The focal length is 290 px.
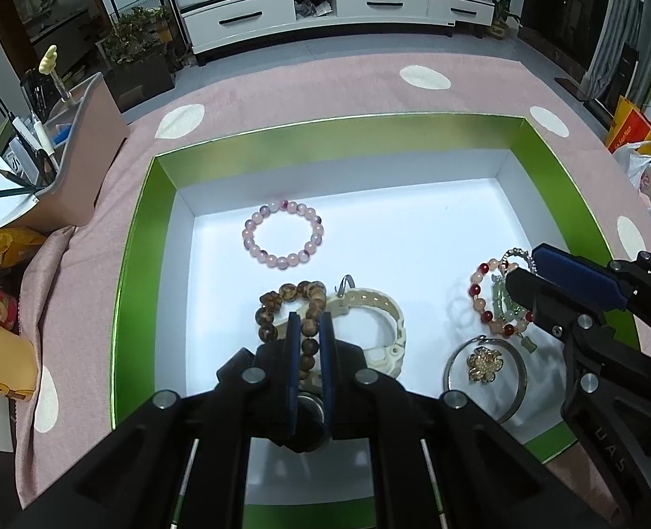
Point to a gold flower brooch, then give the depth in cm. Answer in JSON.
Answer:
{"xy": [486, 362], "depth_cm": 15.0}

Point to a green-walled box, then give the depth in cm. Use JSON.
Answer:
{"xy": [140, 250], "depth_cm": 13.5}

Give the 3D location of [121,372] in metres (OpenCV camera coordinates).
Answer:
(-0.093, 0.052, 0.101)

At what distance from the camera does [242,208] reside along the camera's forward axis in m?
0.22

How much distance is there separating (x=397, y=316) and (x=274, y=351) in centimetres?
7.7

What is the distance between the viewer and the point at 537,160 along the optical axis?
0.532 ft

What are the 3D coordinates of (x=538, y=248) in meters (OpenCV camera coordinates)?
(0.111, -0.006, 0.119)

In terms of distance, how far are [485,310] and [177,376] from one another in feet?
0.68

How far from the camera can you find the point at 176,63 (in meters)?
1.20

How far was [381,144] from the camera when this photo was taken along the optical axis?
0.586ft

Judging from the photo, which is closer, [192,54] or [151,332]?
[151,332]

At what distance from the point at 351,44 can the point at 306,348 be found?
5.615 ft

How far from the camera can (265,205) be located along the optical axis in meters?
0.22

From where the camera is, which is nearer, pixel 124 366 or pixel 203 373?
pixel 124 366

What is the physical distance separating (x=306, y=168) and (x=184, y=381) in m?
0.17

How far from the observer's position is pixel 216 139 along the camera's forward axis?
0.508ft

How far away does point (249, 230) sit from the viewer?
205mm

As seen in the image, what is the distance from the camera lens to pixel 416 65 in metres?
0.32

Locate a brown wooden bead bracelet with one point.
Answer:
(294, 311)

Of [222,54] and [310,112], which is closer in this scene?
[310,112]

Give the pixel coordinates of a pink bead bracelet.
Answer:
(282,236)
